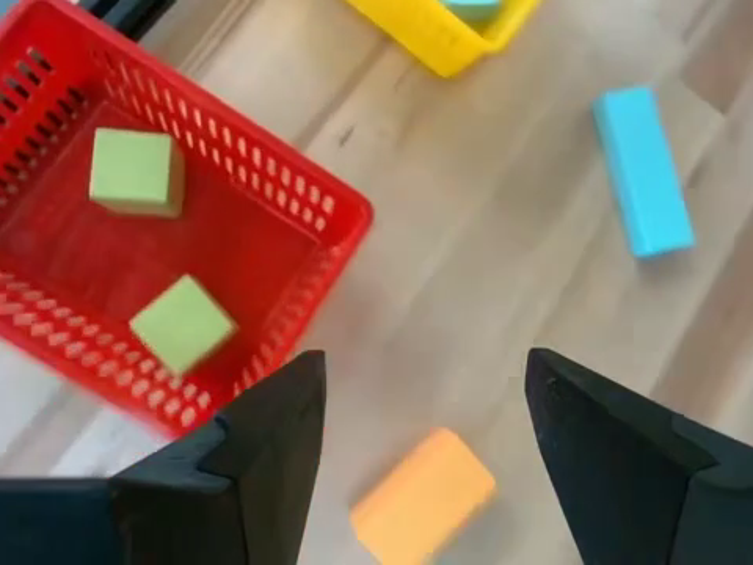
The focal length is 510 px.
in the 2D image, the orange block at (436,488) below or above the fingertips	Below.
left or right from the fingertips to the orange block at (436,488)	Right.
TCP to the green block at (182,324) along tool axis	9.2 centimeters.
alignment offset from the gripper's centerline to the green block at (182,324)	Left 9.3 centimeters / down 2.9 centimeters.
